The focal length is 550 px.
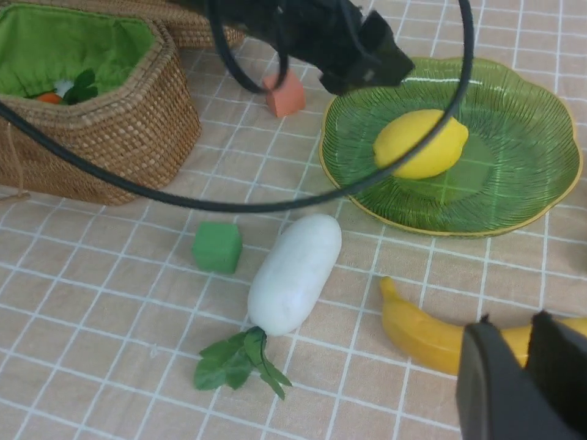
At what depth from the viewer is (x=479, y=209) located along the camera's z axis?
0.535 metres

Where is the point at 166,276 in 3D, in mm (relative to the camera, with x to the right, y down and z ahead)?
(-121, 54, 527)

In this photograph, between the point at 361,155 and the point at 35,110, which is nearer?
the point at 35,110

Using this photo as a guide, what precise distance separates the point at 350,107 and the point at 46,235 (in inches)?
13.52

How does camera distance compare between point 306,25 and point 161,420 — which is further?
point 161,420

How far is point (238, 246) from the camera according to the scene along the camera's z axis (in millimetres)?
521

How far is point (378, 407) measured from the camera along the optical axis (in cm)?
43.3

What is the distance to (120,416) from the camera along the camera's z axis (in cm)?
44.9

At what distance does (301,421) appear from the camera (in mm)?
433

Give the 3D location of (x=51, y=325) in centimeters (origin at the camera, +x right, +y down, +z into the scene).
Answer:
(-22.0, 9.6, 50.6)

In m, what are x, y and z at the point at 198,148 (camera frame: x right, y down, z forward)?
(-0.107, -0.080, 0.626)

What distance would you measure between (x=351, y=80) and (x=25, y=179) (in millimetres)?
408

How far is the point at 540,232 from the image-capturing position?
0.517 meters

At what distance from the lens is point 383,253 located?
51.9 cm

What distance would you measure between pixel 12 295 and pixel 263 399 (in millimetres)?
267

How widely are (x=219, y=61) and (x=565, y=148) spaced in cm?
42.3

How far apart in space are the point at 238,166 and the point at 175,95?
0.329 feet

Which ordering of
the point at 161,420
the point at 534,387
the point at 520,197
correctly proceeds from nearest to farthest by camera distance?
the point at 534,387, the point at 161,420, the point at 520,197

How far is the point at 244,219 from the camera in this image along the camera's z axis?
1.834 feet

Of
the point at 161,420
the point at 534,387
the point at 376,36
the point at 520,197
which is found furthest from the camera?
the point at 520,197

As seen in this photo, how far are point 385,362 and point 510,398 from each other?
0.384 metres

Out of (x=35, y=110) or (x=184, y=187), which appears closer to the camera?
(x=35, y=110)

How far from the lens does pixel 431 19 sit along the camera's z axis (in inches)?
28.64
